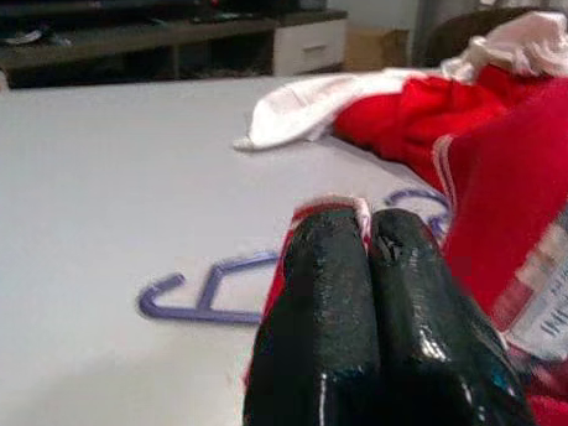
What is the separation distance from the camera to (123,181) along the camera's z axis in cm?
42.2

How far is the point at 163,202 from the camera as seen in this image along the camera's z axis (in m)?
0.39

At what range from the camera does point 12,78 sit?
4.063ft

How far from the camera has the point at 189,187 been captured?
41.4cm

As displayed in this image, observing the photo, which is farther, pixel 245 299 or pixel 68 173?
pixel 68 173

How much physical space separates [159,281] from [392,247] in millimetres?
242

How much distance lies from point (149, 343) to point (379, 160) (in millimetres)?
296

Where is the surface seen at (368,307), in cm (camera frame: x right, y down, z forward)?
(1.1, 1.2, 6.4)

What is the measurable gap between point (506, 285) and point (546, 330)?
18 mm

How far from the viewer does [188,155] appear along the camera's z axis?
475 millimetres

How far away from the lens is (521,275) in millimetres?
153

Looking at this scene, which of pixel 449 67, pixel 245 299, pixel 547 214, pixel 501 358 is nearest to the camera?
pixel 501 358

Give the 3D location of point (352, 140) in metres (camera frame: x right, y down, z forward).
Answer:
(0.069, -0.074, 0.504)

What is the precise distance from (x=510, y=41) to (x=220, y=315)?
0.43m

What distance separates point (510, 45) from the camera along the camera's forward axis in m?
0.51

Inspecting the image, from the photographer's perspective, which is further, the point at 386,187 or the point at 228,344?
the point at 386,187

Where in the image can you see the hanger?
[206, 290]

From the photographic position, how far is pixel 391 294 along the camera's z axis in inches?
2.63
